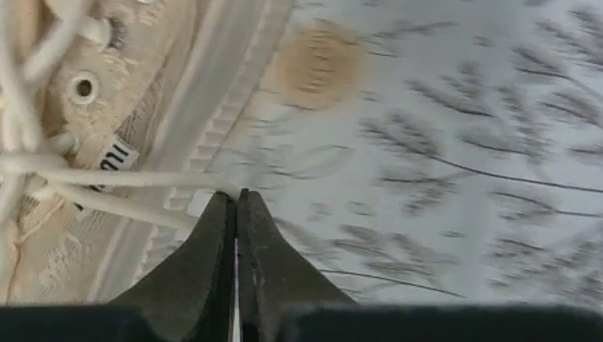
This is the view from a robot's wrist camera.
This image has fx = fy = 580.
point (x=410, y=7) camera depth (millimeters) = 182
closer one (point (x=500, y=261), point (x=16, y=111)) = point (x=16, y=111)
closer one (point (x=399, y=91), point (x=11, y=213)) = point (x=11, y=213)
